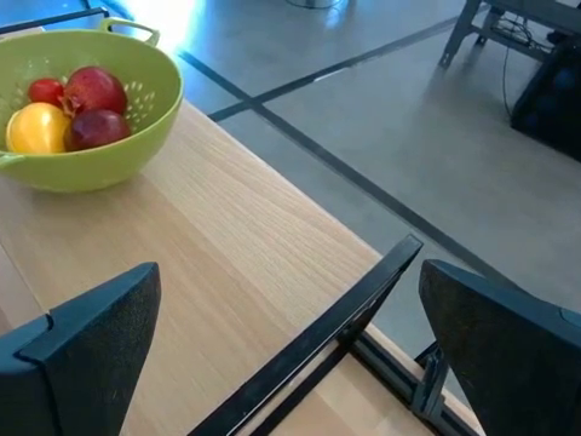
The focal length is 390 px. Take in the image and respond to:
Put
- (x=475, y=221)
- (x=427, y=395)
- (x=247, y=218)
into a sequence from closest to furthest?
1. (x=247, y=218)
2. (x=427, y=395)
3. (x=475, y=221)

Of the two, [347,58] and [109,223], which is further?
[347,58]

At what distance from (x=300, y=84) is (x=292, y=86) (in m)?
0.066

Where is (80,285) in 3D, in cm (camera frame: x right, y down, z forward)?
(-12.9, 4.1, 23.2)

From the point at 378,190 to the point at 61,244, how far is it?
5.647 ft

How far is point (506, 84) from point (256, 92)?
1712mm

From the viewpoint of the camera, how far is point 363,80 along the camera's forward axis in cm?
251.4

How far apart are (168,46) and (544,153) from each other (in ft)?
7.584

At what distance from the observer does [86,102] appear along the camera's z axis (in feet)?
0.900

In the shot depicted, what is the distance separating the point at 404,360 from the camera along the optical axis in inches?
14.89

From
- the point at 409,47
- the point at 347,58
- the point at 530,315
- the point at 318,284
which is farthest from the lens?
the point at 409,47

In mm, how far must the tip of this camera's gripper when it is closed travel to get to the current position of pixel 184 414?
131

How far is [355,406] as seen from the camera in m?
0.353

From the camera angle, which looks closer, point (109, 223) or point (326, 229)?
point (109, 223)

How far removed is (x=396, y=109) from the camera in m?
2.346

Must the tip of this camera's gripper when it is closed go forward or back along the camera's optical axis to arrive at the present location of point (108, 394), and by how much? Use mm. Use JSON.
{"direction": "back", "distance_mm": 33}

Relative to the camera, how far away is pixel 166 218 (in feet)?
0.909

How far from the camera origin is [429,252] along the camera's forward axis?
1.670 metres

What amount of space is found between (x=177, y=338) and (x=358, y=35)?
3109 mm

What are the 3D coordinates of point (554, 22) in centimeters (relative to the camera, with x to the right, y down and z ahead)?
(141.2, -104.7, 218.9)

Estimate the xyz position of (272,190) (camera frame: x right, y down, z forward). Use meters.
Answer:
(-0.014, -0.022, 0.314)

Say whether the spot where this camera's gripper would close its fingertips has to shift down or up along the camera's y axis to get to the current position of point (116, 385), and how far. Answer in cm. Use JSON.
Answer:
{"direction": "down", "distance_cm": 1.7}

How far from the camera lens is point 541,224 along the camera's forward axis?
1.886 meters

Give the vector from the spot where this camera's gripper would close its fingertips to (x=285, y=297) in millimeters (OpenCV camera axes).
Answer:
(-7, 32, 141)

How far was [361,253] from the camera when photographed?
0.284m

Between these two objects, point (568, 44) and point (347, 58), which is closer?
point (568, 44)

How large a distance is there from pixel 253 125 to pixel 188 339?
75.46 inches
